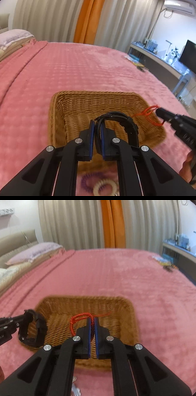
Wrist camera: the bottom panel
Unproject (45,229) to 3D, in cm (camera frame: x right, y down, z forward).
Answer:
(-116.3, -158.0, 143.1)

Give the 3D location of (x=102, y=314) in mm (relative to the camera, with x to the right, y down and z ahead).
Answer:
(13, 47, 276)

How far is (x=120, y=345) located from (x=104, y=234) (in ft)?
6.255

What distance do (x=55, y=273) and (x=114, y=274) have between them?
1.318 ft

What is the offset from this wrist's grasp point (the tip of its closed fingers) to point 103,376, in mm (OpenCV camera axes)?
(21, 135, 22)

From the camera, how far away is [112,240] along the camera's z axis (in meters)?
1.536

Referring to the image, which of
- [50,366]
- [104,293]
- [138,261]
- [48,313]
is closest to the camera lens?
[50,366]

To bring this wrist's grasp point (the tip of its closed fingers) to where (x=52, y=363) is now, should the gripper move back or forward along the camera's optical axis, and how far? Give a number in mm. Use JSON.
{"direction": "back", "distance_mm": 75}

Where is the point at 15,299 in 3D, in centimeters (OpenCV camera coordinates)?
(-46.9, 0.6, 37.7)

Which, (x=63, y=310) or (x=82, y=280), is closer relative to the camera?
(x=63, y=310)

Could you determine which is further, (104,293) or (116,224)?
(116,224)

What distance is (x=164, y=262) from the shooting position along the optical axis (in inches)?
26.41

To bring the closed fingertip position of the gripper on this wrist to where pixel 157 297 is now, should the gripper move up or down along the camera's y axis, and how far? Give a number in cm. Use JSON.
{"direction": "up", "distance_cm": 3.9}

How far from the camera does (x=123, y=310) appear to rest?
250mm

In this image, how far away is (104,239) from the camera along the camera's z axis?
156.4cm

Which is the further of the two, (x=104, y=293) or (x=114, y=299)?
(x=104, y=293)

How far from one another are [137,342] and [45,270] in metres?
0.780

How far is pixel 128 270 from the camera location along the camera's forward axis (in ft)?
1.787

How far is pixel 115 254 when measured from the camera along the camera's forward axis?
0.875 metres

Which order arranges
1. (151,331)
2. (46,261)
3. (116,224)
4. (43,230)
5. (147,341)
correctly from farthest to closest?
(43,230), (116,224), (46,261), (151,331), (147,341)

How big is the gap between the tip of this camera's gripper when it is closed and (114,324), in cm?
13.7

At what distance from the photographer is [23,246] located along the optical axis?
92.0 centimetres

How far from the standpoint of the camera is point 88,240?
158.4cm

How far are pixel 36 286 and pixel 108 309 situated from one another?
1.575ft

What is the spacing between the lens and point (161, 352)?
0.548ft

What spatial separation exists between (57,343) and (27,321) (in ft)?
0.361

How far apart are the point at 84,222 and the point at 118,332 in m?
1.920
